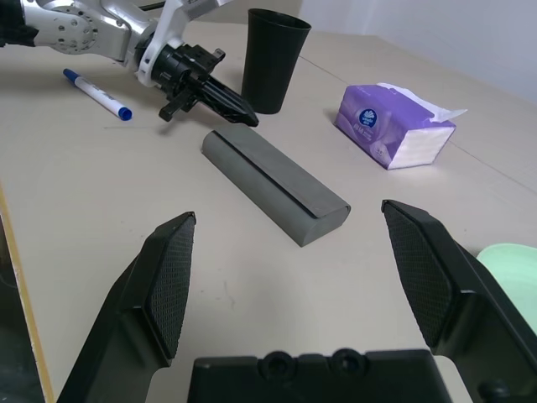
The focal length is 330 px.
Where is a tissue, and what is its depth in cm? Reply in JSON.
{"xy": [401, 129], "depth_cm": 39.0}
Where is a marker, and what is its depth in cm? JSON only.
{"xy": [96, 92], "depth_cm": 38.5}
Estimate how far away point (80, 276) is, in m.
0.215
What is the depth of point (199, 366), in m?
0.064
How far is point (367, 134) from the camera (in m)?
0.435
